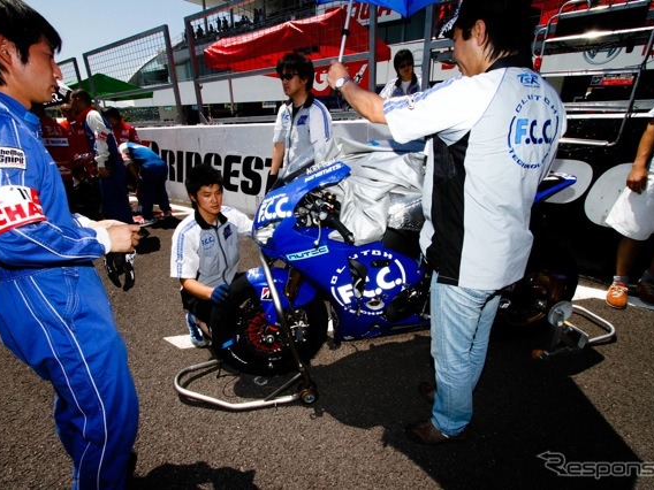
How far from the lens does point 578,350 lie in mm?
2625

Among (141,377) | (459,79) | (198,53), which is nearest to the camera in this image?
(459,79)

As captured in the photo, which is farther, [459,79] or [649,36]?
[649,36]

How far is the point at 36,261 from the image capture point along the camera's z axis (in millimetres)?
1091

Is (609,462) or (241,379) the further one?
(241,379)

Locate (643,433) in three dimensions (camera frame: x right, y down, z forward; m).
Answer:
(1.82, 1.09, 2.07)

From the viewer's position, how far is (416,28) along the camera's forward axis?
365 inches

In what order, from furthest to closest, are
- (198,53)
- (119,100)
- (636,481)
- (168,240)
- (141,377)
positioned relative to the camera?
(119,100) → (198,53) → (168,240) → (141,377) → (636,481)

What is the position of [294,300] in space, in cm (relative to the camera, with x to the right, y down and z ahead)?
(-22, 37, 234)

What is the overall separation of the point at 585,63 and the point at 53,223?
9.66m

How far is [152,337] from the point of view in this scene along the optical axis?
299 cm

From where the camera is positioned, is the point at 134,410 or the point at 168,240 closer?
the point at 134,410

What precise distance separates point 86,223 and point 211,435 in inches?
55.1

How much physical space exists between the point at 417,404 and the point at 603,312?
2.18 meters

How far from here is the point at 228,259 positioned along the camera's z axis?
105 inches

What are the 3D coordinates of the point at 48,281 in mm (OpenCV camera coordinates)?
(-966, 126, 1199)

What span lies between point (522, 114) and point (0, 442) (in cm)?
322

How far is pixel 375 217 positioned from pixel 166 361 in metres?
1.95

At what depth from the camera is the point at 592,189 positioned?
3664mm

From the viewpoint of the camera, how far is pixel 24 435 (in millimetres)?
2064

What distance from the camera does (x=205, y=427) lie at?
2125 millimetres

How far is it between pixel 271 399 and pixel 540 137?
205 centimetres

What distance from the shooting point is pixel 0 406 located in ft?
7.48
